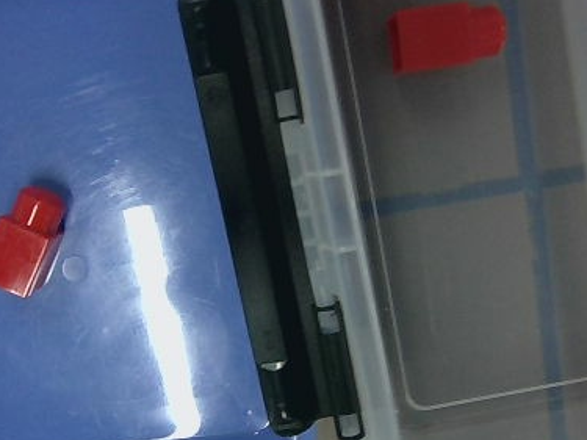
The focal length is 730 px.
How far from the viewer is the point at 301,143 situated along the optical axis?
0.26 metres

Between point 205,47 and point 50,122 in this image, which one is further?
point 50,122

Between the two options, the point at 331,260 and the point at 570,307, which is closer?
the point at 331,260

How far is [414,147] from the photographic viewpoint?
427 mm

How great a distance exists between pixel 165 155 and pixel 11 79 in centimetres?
9.6

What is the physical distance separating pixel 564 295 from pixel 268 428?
195 mm

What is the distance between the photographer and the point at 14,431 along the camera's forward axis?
0.43 m

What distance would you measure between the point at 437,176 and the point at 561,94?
83 mm

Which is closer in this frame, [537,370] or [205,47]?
[205,47]

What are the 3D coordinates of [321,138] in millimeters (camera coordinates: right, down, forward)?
(10, -28, 257)

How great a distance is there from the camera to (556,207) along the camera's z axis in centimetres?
43.8

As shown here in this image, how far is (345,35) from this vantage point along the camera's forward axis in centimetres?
41.6

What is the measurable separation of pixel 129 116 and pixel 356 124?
0.13 meters

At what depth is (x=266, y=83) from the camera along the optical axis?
0.870 feet

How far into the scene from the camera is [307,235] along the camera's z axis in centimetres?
26.8

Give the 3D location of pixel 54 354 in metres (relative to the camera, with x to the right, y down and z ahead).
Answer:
(-0.145, 0.081, 0.428)

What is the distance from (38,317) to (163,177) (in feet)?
0.37

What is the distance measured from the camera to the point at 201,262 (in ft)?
1.40

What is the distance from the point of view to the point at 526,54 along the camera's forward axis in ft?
1.40

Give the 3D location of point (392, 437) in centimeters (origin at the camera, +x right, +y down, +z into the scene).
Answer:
(3.6, 8.1, 26.7)

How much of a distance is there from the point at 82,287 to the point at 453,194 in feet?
0.74
